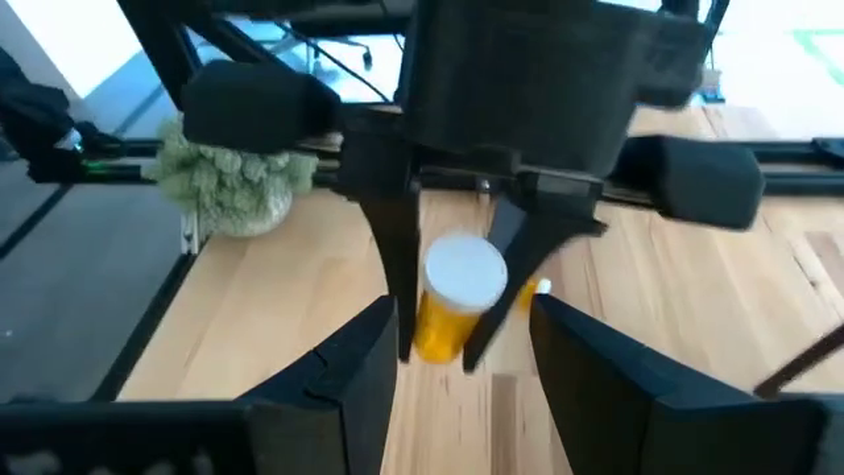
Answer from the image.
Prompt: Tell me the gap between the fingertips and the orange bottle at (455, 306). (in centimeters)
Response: It's 1.9 centimeters.

